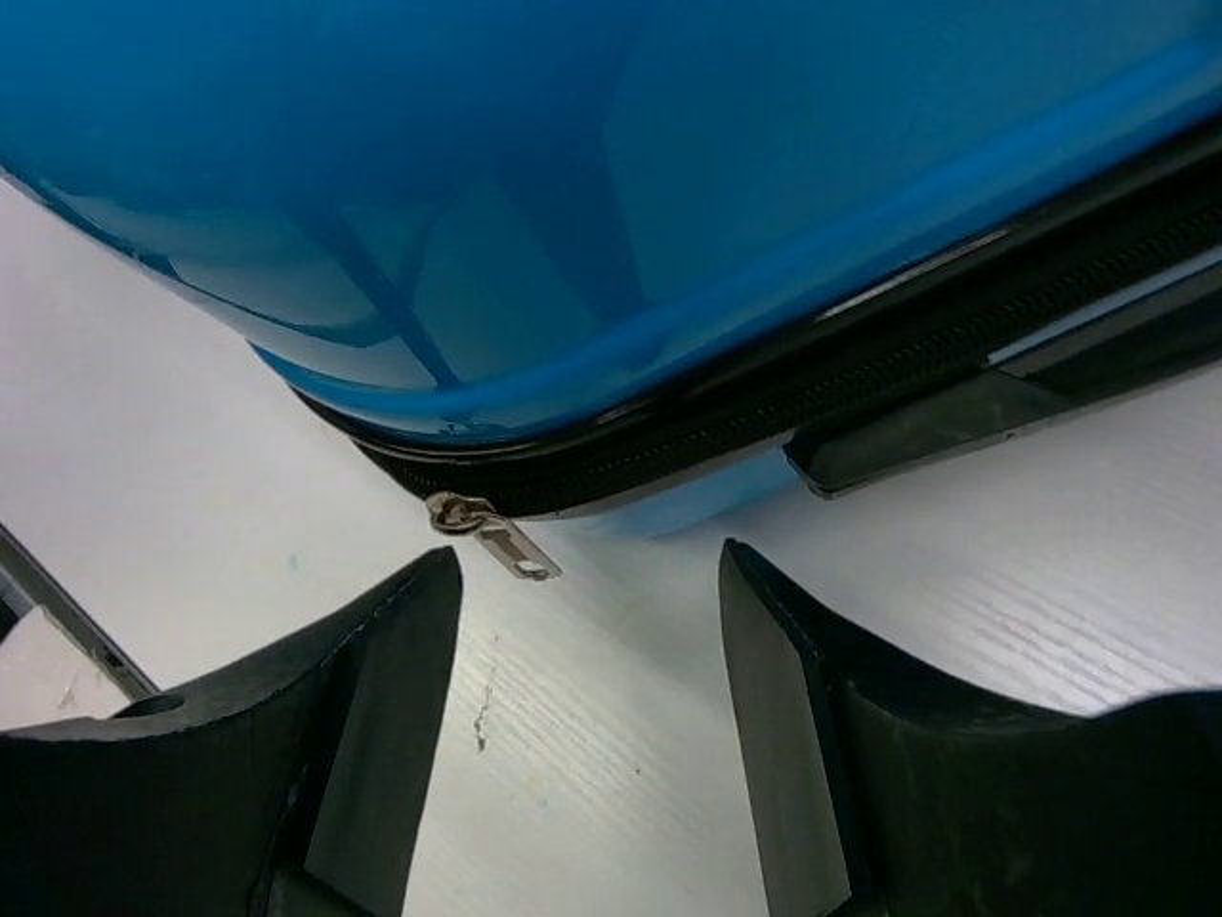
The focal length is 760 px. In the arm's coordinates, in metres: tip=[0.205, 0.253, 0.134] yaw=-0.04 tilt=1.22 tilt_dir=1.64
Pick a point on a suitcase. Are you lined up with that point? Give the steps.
Suitcase: pixel (638, 266)
Spot straight below the gripper: (698, 626)
Offset right in the image ~ 0.024 m (measured in the arm's xy plane; from this camera angle, the point appears left of the landing spot)
Offset up in the image ~ 0.032 m
Image right, in the arm's axes = (cos(yaw), sin(yaw)) = (cos(-0.04), sin(-0.04)) = (0.999, -0.040)
Image up, in the arm's axes = (-sin(yaw), cos(yaw)) = (0.040, 0.999)
Move = offset right * image right + offset up * image up = 0.024 * (0.999, -0.040) + 0.032 * (0.040, 0.999) = (0.025, 0.031) m
Goal = tip + move = (0.205, 0.253) + (0.025, 0.031) = (0.230, 0.284) m
Length of the move = sqrt(0.025**2 + 0.031**2) = 0.040 m
Lined up (within 0.02 m)? 0.040 >= 0.02, so no
